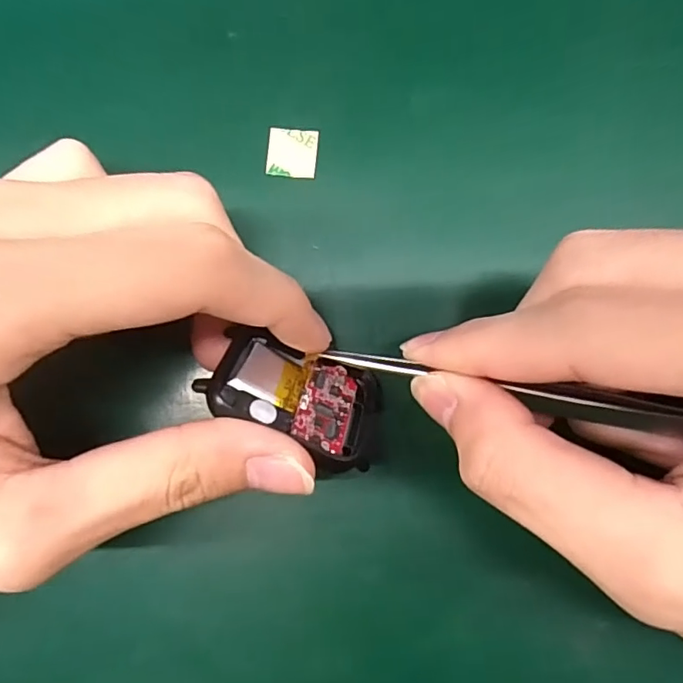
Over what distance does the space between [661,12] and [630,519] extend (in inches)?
7.28

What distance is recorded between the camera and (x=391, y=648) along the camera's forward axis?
0.160 meters

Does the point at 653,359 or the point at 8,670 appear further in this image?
the point at 8,670

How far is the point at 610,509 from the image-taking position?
10.8 cm

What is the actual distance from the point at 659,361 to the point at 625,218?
13.9 centimetres

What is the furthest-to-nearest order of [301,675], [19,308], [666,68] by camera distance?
[666,68] → [301,675] → [19,308]

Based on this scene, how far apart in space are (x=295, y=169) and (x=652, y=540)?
5.33 inches

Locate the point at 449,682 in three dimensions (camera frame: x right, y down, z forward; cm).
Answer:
(3.2, 10.0, 15.8)

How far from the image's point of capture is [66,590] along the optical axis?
0.528 ft

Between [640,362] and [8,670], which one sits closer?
[640,362]

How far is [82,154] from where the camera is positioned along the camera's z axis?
0.150 m

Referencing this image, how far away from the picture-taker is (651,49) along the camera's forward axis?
0.196 m

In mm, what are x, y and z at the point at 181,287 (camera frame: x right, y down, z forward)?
(-33, -11, 111)

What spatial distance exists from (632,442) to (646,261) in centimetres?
4.9

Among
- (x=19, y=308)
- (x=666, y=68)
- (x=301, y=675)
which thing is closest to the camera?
(x=19, y=308)

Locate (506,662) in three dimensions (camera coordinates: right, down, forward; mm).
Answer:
(48, 94, 156)

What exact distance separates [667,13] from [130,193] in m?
0.196

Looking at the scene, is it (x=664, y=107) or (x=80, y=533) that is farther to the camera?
(x=664, y=107)

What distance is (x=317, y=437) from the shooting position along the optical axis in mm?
139

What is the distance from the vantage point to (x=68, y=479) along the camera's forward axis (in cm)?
11.7

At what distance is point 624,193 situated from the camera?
0.699 ft

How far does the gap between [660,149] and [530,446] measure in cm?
14.9

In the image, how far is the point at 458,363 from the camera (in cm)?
13.2
